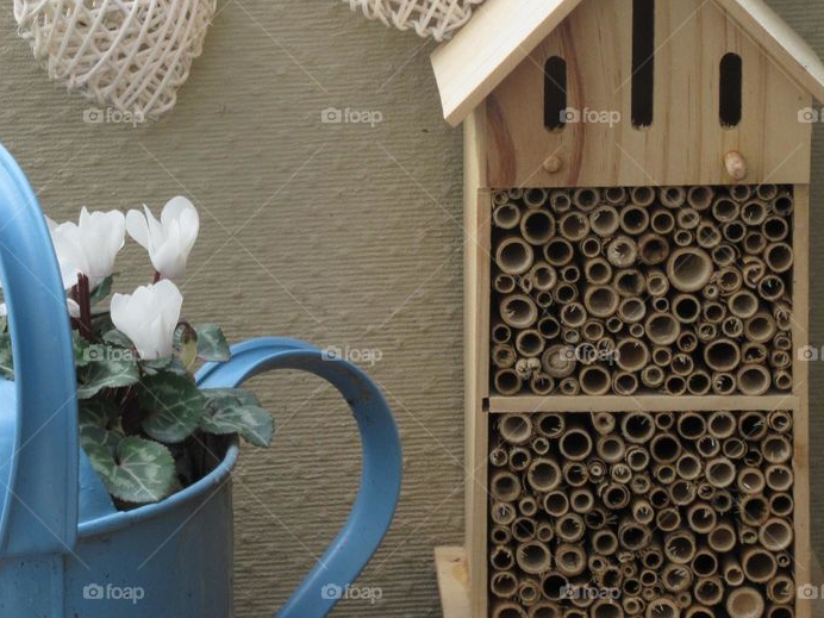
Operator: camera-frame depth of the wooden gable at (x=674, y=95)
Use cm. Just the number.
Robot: 114.7
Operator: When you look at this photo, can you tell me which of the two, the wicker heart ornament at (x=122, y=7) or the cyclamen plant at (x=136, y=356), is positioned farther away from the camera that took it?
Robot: wicker heart ornament
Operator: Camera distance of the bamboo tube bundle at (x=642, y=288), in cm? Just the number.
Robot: 116.3
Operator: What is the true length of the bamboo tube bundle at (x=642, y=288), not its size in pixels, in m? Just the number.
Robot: 0.167
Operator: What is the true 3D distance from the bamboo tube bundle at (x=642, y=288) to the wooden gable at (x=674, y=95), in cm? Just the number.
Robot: 11.0
